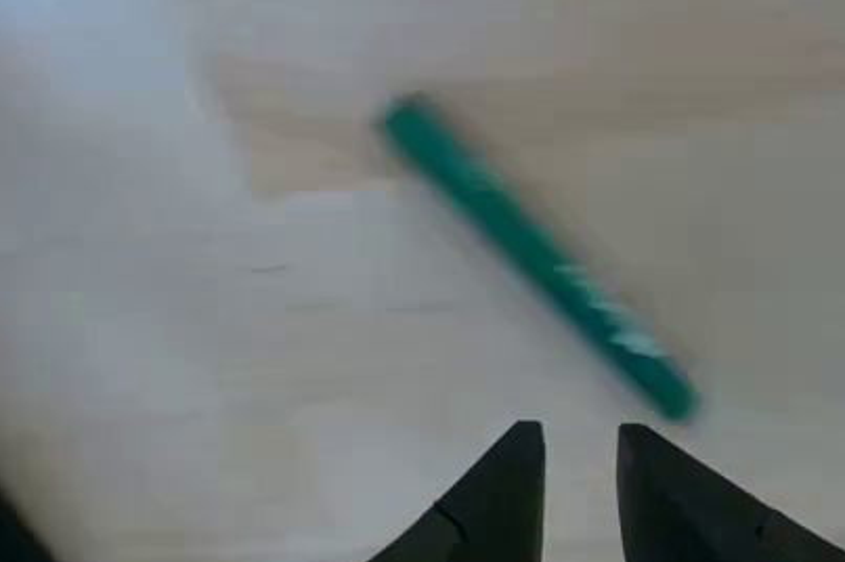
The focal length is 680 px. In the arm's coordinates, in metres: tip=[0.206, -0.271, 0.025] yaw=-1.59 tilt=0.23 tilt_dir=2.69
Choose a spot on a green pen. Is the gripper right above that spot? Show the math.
Green pen: at (537, 256)
Going straight down, the gripper lands at: (591, 368)
Offset right in the picture ≈ -0.010 m
Offset up in the picture ≈ 0.025 m
Picture right, in the arm's axes = (cos(yaw), sin(yaw)) = (cos(-1.59), sin(-1.59)) = (-0.019, -1.000)
Picture up, in the arm's axes = (-sin(yaw), cos(yaw)) = (1.000, -0.019)
Move = offset right × picture right + offset up × picture up = -0.010 × (-0.019, -1.000) + 0.025 × (1.000, -0.019) = (0.025, 0.010) m
Goal = tip + move = (0.206, -0.271) + (0.025, 0.010) = (0.231, -0.261) m
Length of the move = √(0.025² + 0.010²) = 0.027 m
Lined up (within 0.02 m)? 0.027 ≥ 0.02, so no
